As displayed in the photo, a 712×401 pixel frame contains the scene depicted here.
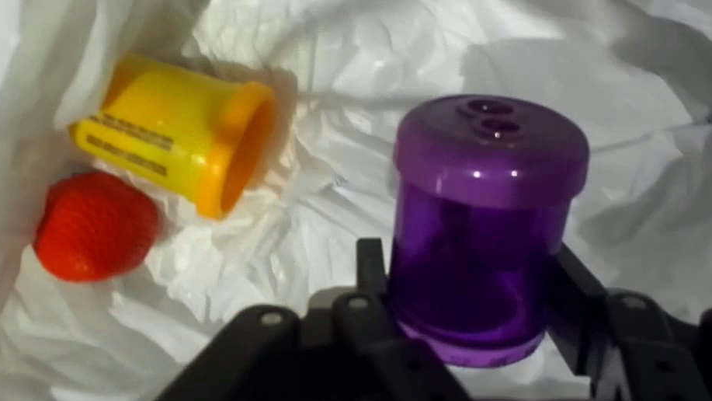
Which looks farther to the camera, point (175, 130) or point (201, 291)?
point (201, 291)

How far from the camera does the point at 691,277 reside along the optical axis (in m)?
0.199

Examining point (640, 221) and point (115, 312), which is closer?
point (640, 221)

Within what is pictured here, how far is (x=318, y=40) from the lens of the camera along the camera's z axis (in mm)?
195

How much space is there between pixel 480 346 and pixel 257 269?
0.127 m

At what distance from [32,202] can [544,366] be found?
199 millimetres

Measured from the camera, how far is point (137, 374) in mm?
249

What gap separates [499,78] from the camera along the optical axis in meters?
0.202

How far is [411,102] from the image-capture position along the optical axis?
0.204 meters

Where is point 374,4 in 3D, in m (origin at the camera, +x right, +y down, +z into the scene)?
(0.006, -0.065, 0.188)

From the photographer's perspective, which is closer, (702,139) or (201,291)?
(702,139)

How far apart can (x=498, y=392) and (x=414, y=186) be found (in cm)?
13.1

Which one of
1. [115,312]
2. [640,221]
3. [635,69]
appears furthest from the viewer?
[115,312]

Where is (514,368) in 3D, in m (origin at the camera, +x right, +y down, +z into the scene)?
(0.065, 0.069, 0.234)

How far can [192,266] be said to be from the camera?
0.823 feet

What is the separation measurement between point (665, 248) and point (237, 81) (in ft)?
0.558

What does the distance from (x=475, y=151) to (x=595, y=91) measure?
0.355 feet

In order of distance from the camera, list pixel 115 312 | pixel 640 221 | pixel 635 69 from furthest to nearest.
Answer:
1. pixel 115 312
2. pixel 640 221
3. pixel 635 69

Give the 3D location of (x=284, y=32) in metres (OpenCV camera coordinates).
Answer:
(-0.025, -0.058, 0.195)

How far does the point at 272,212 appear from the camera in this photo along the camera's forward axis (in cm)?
22.0

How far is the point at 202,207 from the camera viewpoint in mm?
187

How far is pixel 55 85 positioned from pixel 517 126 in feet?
0.394

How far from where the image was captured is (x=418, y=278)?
0.141 metres
